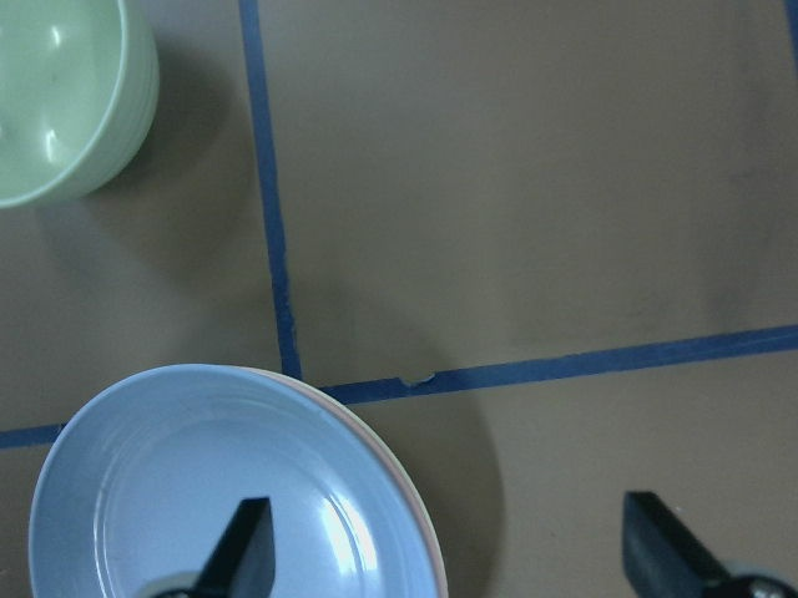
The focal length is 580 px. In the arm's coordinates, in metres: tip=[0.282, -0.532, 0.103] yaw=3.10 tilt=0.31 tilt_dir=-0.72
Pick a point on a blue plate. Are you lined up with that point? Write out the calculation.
Blue plate: at (147, 472)
Where the gripper would land: (487, 449)
Error right in the image ≈ -0.171 m
Error up in the image ≈ -0.013 m
Image right, in the arm's axes = (cos(yaw), sin(yaw)) = (cos(3.10), sin(3.10)) = (-0.999, 0.042)
Image up, in the arm's axes = (-sin(yaw), cos(yaw)) = (-0.042, -0.999)
Move = error right · image right + error up · image up = -0.171 · (-0.999, 0.042) + (-0.013) · (-0.042, -0.999) = (0.171, 0.006) m
New position = tip + move = (0.282, -0.532) + (0.171, 0.006) = (0.453, -0.526) m
Distance to move = √(0.171² + 0.006²) = 0.171 m
Lined up (within 0.02 m)? 0.171 ≥ 0.02, so no
